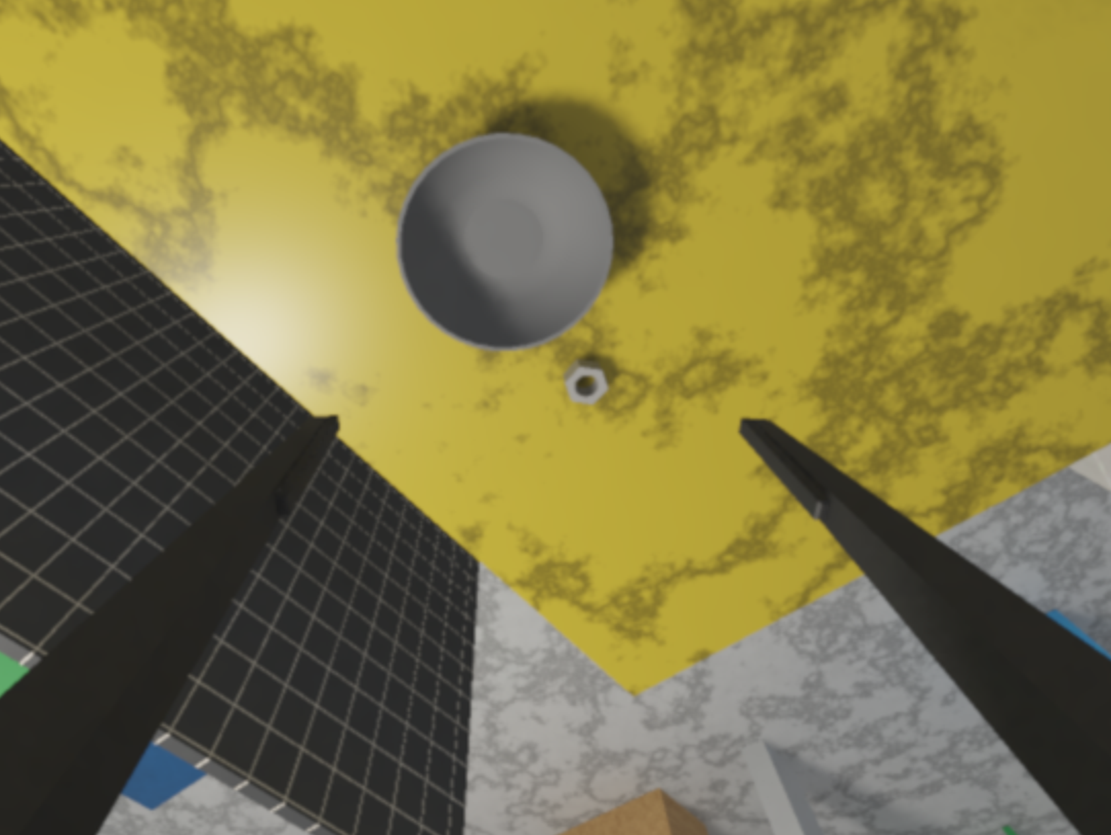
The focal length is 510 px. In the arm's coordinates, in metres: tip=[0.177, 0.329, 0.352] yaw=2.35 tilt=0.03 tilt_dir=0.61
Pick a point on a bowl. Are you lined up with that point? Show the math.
Bowl: pixel (505, 243)
Spot straight below the gripper: (514, 235)
Offset right in the image ~ -0.008 m
Offset up in the image ~ -0.006 m
Image right, in the arm's axes = (cos(yaw), sin(yaw)) = (cos(2.35), sin(2.35)) = (-0.703, 0.711)
Image up, in the arm's axes = (-sin(yaw), cos(yaw)) = (-0.711, -0.703)
Move = offset right * image right + offset up * image up = -0.008 * (-0.703, 0.711) + (-0.006) * (-0.711, -0.703) = (0.010, -0.001) m
Goal = tip + move = (0.177, 0.329) + (0.010, -0.001) = (0.187, 0.328) m
Distance to move = sqrt(0.010**2 + (-0.001)**2) = 0.010 m
Lined up (within 0.02 m)? 0.010 < 0.02, so yes
